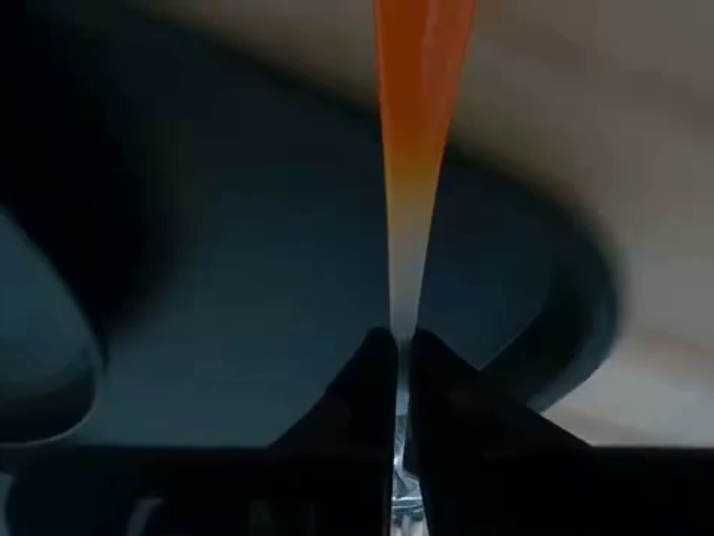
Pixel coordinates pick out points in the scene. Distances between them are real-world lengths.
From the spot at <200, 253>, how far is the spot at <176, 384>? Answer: 9.6 cm
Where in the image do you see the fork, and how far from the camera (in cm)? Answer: <417, 149>, 8.7 cm
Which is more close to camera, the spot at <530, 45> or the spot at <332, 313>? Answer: the spot at <530, 45>
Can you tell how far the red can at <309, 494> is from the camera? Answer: not in this picture
